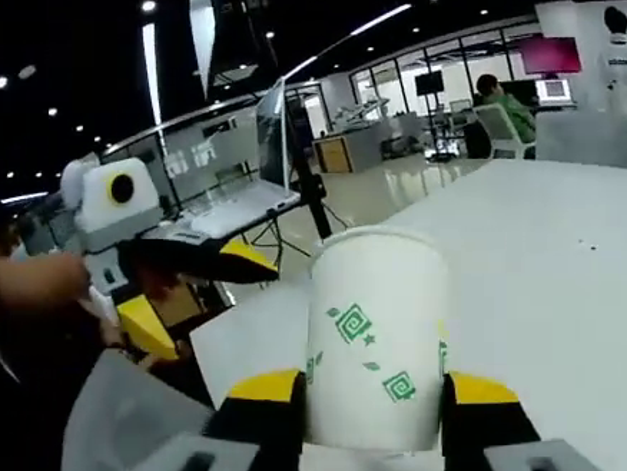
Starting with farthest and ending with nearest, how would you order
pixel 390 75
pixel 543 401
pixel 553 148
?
pixel 390 75 → pixel 553 148 → pixel 543 401

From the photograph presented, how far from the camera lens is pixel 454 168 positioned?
379.0cm

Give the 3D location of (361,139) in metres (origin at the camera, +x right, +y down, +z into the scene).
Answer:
(0.790, -1.657, 4.972)

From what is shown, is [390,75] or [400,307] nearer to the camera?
[400,307]

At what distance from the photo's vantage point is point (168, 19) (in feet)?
8.12

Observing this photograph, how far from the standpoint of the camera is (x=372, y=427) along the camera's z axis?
0.08 m

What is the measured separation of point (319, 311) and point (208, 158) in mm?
6174

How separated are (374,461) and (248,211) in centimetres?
55.1

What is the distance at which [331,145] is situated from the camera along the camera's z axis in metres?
5.15

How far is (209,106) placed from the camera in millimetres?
5525

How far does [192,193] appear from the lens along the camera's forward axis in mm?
5705

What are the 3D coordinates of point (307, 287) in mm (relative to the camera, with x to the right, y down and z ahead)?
(-14, 101, 590)

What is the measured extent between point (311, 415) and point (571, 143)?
116.5 cm

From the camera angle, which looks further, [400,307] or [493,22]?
[493,22]

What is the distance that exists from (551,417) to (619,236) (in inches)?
16.40

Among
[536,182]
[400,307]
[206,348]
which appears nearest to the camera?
[400,307]

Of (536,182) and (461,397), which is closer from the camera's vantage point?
(461,397)

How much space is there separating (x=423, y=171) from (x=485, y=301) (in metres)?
4.09

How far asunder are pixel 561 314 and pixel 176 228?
1.491 feet

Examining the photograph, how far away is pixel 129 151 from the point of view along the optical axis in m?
5.18

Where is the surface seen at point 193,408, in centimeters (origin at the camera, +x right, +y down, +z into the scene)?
(-17.1, 22.7, 33.4)

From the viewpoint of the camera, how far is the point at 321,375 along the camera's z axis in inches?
3.87

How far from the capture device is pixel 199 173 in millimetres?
5678
